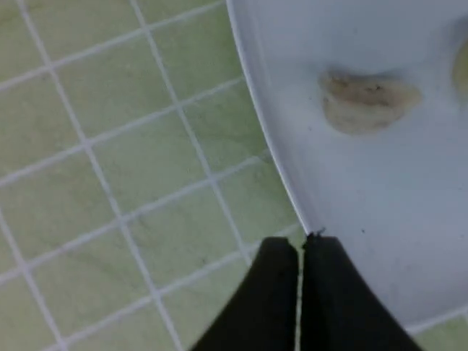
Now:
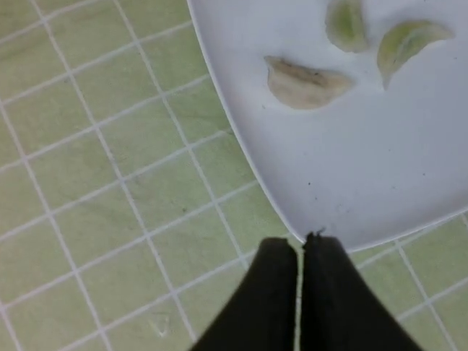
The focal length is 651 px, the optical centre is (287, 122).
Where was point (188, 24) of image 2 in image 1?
[213, 6]
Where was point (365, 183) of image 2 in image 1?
[429, 230]
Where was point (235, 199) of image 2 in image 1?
hidden
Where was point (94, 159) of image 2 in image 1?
[84, 189]
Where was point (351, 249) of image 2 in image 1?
[418, 320]
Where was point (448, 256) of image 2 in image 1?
out of view
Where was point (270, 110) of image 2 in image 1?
[320, 133]
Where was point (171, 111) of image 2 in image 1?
[190, 128]
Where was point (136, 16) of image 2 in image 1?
out of view
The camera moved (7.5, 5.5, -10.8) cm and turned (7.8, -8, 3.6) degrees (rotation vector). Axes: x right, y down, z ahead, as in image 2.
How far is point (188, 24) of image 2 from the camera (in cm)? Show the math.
Same point in image 1: (213, 6)
Lens distortion: small
With the camera's turn undone = (213, 6) rotated by (-7.8, 8, -3.6) degrees = (300, 98)
Shift in x = 300 - 188 = 112 px
Pixels from centre = 300 - 287 = 13 px
Depth = (focal length × move right - pixels from centre × move ahead) / shift = (651 × 7.5 - 13 × (-10.8)) / 112 = (4882.5 - (-140.4)) / 112 = 5022.9 / 112 = 44.8 cm
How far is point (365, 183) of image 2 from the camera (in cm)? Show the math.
Same point in image 1: (429, 230)
Lens distortion: small
With the camera's turn undone = (429, 230) rotated by (-7.8, 8, -3.6) degrees = (544, 318)
Shift in x = 544 - 365 = 179 px
Pixels from centre = 544 - 287 = 257 px
Depth = (focal length × move right - pixels from centre × move ahead) / shift = (651 × 7.5 - 257 × (-10.8)) / 179 = (4882.5 - (-2775.6)) / 179 = 7658.1 / 179 = 42.8 cm
